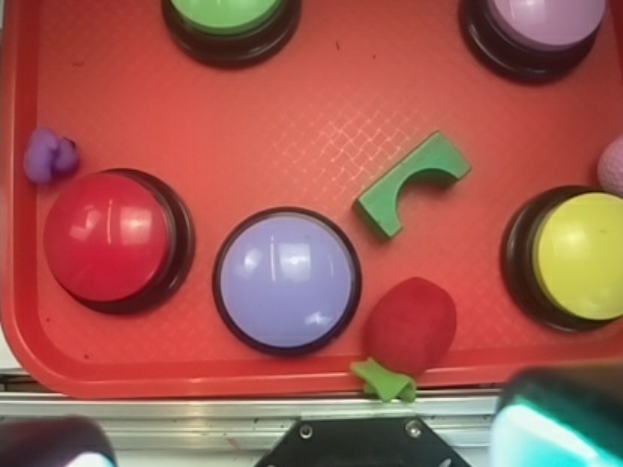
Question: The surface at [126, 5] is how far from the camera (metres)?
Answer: 0.320 m

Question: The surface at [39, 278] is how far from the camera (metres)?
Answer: 0.294 m

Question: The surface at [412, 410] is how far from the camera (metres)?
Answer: 0.281 m

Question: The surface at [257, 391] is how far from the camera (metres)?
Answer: 0.276 m

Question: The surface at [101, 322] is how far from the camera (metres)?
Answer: 0.289 m

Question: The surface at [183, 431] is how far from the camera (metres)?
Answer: 0.280 m

